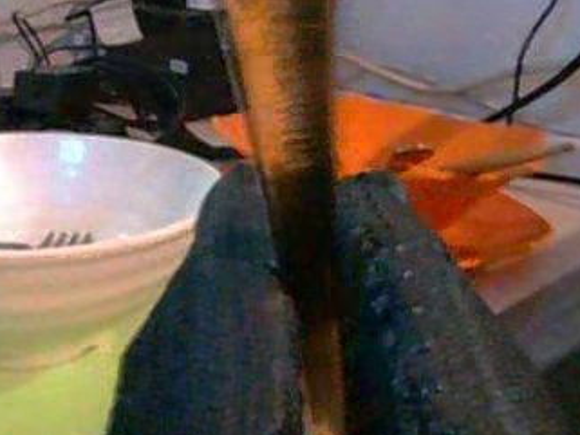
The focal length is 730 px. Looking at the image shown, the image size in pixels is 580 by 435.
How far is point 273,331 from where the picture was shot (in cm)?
6.8

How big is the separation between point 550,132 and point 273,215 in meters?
0.53

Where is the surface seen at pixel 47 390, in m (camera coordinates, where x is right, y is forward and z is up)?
(-0.083, 0.250, -0.059)

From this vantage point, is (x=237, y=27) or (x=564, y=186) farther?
(x=564, y=186)

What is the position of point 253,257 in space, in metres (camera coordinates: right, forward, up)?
(-0.004, 0.077, -0.004)

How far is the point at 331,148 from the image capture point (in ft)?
0.24

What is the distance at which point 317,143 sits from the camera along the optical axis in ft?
0.23

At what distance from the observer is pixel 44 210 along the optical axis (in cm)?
32.8

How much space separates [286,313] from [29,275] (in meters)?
0.16

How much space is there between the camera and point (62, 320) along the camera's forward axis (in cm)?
23.3

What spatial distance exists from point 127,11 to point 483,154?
404mm

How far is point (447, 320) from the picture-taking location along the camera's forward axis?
2.69 inches

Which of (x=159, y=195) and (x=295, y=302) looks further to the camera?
(x=159, y=195)

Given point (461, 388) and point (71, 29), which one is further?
point (71, 29)

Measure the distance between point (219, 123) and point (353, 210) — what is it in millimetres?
370

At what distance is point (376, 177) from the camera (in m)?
0.09

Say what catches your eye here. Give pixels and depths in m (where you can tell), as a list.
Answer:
- white bowl (0, 217): 0.322 m
- fork (60, 240)
- orange plate (443, 170): 0.355 m

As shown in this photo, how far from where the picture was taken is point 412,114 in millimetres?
507
